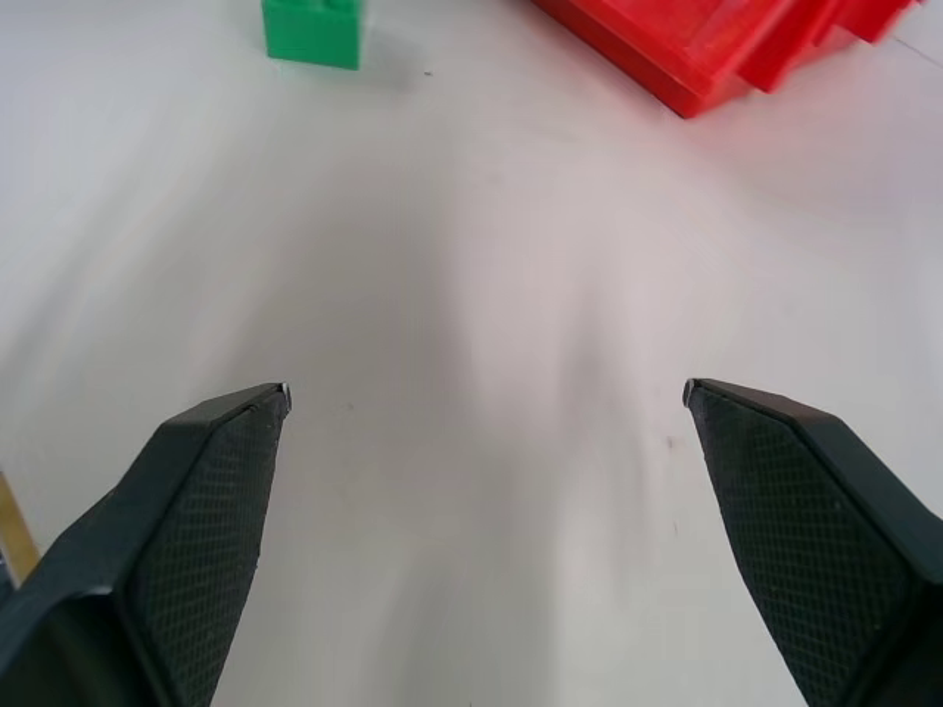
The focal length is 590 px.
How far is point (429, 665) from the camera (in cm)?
11.5
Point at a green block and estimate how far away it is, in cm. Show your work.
Position in the image: (313, 28)
Opposite edges: (264, 35), (361, 35)
Size in pixels = 361 - 264 = 97 px
True size ≈ 3.3 cm
Depth = focal length · true size / size in pixels = 590 · 3.3 / 97 = 20.1 cm
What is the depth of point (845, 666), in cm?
6.3
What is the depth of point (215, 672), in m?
0.070
